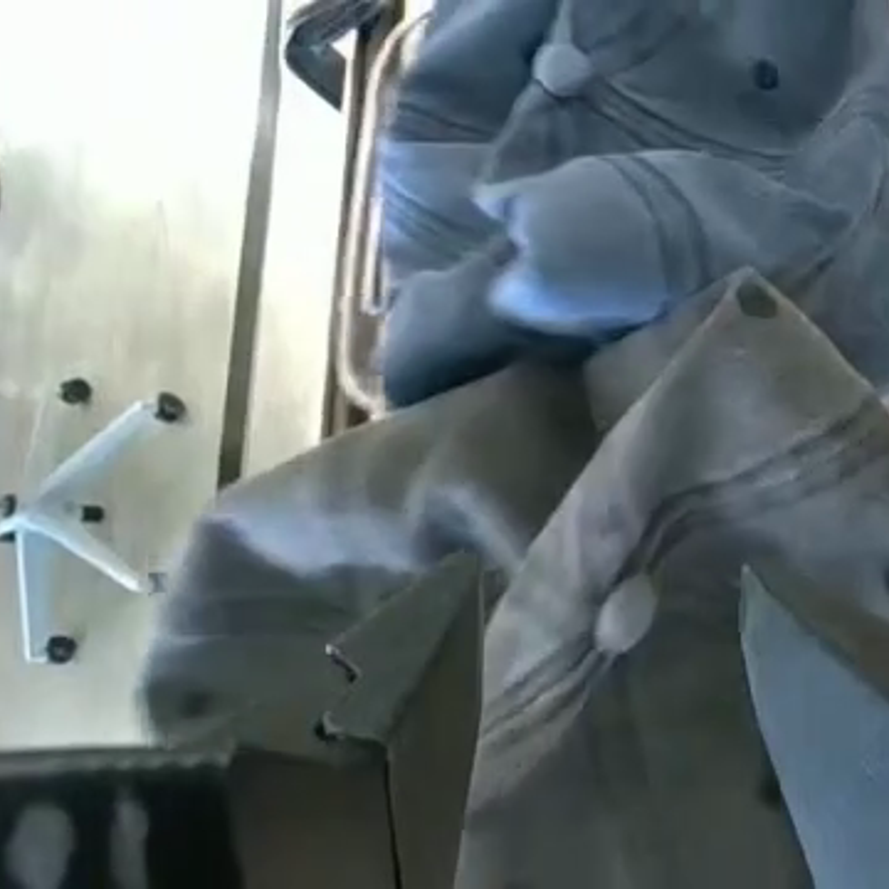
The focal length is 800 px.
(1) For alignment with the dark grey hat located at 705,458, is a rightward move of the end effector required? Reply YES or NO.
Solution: YES
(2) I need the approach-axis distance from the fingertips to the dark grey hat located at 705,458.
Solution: That'd be 76 mm.
